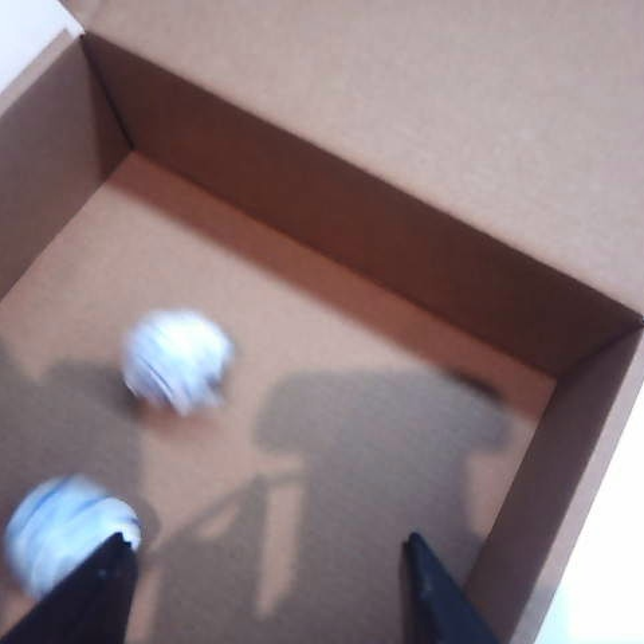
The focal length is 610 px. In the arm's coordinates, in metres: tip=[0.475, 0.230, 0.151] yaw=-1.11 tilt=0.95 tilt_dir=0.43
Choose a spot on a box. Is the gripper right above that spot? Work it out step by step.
Box: pixel (432, 207)
Going straight down, the gripper lands at: (288, 568)
Gap right in the image ~ 0.038 m
Gap up in the image ~ 0.097 m
Image right, in the arm's axes = (cos(yaw), sin(yaw)) = (cos(-1.11), sin(-1.11)) = (0.445, -0.896)
Image up, in the arm's axes = (-sin(yaw), cos(yaw)) = (0.896, 0.445)
Move = gap right * image right + gap up * image up = 0.038 * (0.445, -0.896) + 0.097 * (0.896, 0.445) = (0.104, 0.009) m
New position = tip + move = (0.475, 0.230) + (0.104, 0.009) = (0.579, 0.239) m
Length of the move = sqrt(0.104**2 + 0.009**2) = 0.104 m
Lined up (within 0.02 m)? 0.104 >= 0.02, so no
